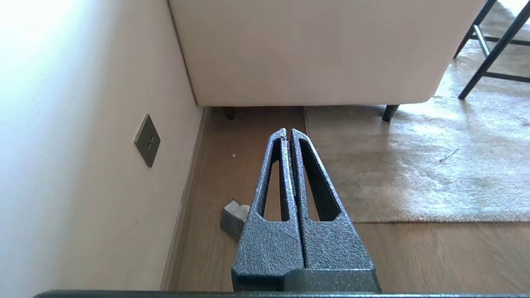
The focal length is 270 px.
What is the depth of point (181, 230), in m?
0.768
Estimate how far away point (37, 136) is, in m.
0.303
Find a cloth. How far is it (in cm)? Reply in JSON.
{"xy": [234, 215], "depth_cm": 83.0}
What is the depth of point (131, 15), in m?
0.512
